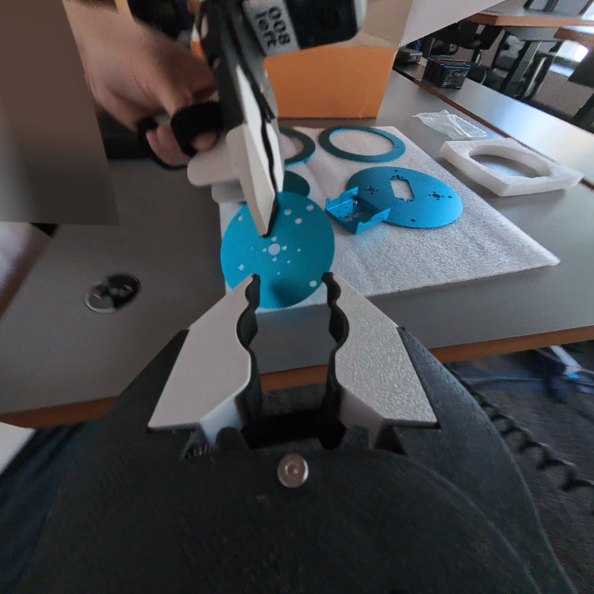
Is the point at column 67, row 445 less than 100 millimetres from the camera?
no
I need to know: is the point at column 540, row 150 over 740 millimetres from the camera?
no
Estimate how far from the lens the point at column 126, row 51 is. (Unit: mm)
around 161 millimetres
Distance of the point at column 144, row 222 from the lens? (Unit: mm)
around 225 millimetres
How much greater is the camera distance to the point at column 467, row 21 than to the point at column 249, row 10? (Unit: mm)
around 1171 millimetres
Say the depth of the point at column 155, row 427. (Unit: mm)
around 62 millimetres
